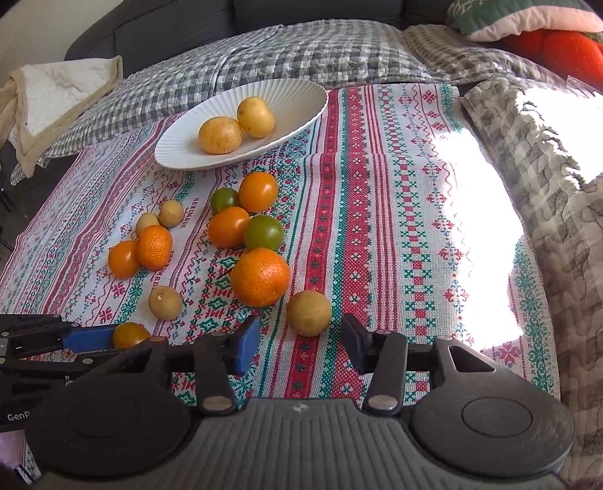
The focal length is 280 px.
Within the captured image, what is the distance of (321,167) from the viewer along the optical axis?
0.243m

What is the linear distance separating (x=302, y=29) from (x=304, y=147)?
0.586 metres

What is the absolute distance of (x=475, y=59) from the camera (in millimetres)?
264

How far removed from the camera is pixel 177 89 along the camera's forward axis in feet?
1.381

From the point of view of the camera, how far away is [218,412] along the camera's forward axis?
5.1 centimetres

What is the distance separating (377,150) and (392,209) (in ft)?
0.272

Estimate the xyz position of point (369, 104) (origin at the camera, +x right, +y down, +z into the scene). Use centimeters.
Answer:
(8.8, -18.9, 30.7)

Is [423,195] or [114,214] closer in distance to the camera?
[423,195]

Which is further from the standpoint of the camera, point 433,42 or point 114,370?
point 433,42

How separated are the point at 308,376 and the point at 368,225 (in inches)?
4.59

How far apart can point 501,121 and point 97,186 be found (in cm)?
57.1

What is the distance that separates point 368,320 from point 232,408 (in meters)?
0.124

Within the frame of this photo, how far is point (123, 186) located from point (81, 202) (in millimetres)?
111

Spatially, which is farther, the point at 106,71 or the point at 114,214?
the point at 106,71

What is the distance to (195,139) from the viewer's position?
1.035 feet

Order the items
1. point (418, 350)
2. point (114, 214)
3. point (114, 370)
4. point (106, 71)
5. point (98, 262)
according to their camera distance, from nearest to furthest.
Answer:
point (114, 370)
point (418, 350)
point (98, 262)
point (114, 214)
point (106, 71)

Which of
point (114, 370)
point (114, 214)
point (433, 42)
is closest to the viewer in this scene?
point (114, 370)

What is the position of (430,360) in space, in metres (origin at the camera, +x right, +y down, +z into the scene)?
(0.044, 0.035, 0.083)

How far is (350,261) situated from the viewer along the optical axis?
0.185 m

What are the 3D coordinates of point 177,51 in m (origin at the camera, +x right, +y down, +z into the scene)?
(-0.448, -0.751, 0.754)

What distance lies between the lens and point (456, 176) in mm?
210

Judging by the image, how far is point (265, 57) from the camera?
0.392 meters

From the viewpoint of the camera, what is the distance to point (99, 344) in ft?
0.531
